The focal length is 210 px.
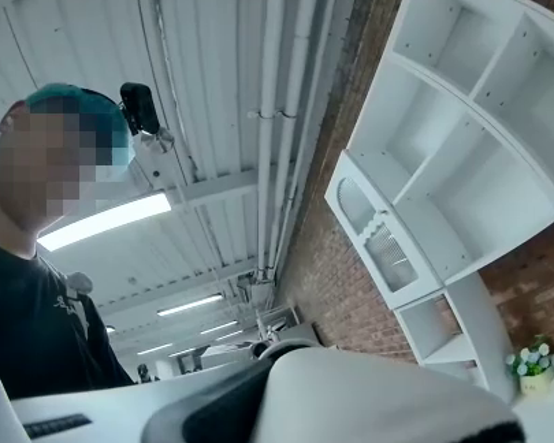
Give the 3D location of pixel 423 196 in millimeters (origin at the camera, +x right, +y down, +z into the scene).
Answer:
(563, -116, 714)

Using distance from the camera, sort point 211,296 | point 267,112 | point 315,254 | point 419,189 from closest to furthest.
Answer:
point 419,189, point 267,112, point 315,254, point 211,296

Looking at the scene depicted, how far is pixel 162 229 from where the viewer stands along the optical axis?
2258 millimetres

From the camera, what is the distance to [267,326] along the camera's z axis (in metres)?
3.261

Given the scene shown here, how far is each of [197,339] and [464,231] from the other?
15.711 ft

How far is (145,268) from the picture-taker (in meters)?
2.687

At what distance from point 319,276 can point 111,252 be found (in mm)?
2536

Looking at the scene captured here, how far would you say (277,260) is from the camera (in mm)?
3113

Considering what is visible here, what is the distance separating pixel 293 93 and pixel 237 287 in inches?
140.03

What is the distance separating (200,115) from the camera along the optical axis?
1.520 m

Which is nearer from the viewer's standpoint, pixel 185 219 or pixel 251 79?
pixel 251 79

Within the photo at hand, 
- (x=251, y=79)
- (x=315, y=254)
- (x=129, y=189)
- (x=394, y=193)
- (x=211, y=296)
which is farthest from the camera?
(x=211, y=296)

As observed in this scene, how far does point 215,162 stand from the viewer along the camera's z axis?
189.9cm

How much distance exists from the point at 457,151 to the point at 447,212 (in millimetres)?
271

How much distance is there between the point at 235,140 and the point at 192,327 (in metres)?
3.924

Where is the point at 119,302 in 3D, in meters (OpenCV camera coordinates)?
(-2.784, 1.316, 2.936)

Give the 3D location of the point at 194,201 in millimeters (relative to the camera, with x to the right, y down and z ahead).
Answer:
(-749, -195, 1854)

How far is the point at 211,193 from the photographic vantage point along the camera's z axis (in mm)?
1884

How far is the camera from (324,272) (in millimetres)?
2033

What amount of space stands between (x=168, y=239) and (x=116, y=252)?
2.279ft

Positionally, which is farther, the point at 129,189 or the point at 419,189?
the point at 129,189

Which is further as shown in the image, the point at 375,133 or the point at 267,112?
the point at 267,112

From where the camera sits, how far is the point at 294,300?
10.831ft
